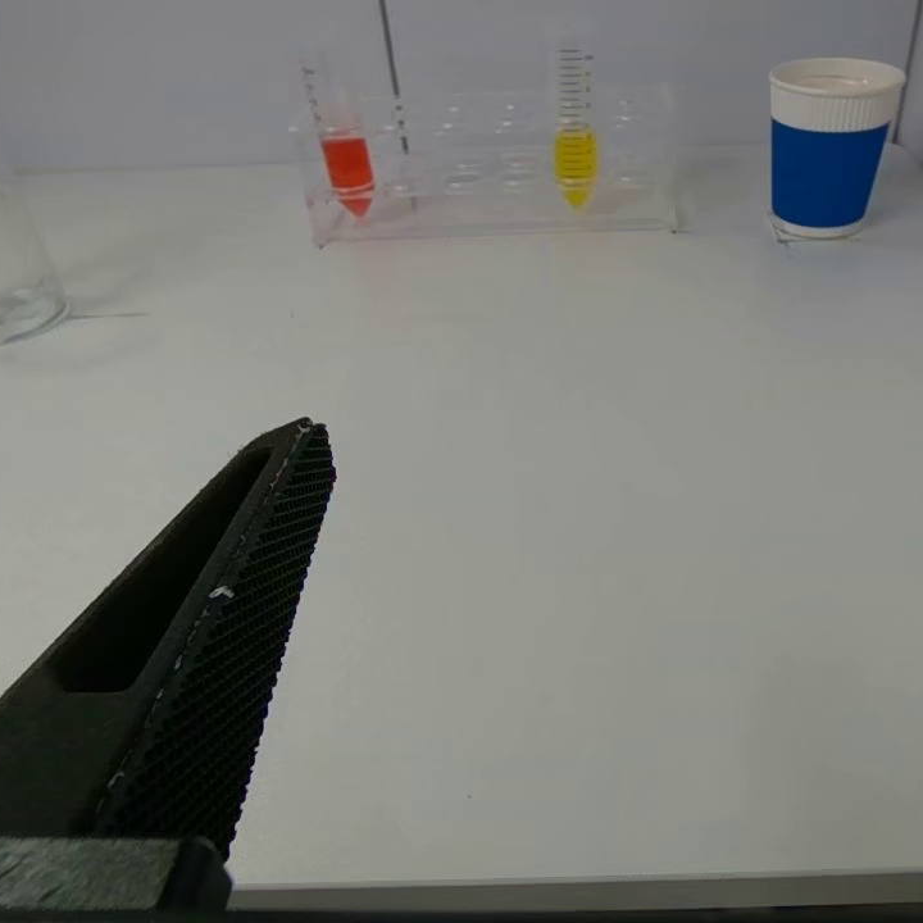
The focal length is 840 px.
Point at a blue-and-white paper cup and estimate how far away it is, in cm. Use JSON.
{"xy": [835, 94], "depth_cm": 45.7}
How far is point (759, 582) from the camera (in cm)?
29.3
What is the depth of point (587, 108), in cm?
50.9
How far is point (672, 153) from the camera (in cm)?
54.6
